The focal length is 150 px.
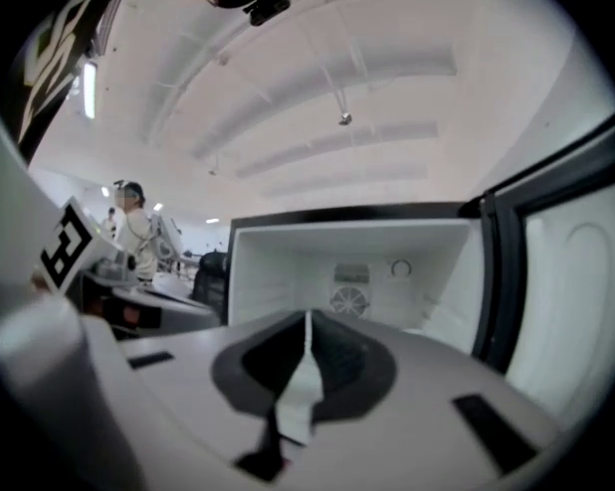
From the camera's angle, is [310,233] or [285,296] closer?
[310,233]

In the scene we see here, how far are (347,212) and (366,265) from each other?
0.713ft

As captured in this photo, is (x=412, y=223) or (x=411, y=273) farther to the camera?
(x=411, y=273)

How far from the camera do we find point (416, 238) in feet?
0.592

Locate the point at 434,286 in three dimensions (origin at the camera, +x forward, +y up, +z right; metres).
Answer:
(0.220, -0.077, 0.230)

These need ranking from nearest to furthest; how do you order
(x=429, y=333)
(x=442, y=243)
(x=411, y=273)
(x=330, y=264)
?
1. (x=442, y=243)
2. (x=429, y=333)
3. (x=411, y=273)
4. (x=330, y=264)

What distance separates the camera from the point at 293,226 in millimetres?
213

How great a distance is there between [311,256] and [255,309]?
0.203 metres

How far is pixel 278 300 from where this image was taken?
0.378m

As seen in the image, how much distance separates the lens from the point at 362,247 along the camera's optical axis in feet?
0.958

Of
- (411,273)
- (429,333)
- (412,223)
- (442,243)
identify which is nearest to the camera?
(412,223)

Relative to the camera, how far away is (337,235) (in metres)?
0.214

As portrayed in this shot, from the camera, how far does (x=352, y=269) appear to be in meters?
0.367

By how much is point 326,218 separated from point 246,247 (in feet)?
0.591

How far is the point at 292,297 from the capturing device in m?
0.426

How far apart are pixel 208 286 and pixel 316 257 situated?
3.249ft

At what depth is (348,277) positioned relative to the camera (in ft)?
1.207

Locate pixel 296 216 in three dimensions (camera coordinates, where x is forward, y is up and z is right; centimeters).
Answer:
(21.2, 4.2, -1.7)

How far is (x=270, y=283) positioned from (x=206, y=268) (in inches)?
36.46

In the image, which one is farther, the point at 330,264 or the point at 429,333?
the point at 330,264

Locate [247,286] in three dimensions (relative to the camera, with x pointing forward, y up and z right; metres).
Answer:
(0.287, -0.084, -0.122)

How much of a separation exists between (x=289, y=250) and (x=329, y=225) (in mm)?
241

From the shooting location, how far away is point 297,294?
1.398 ft
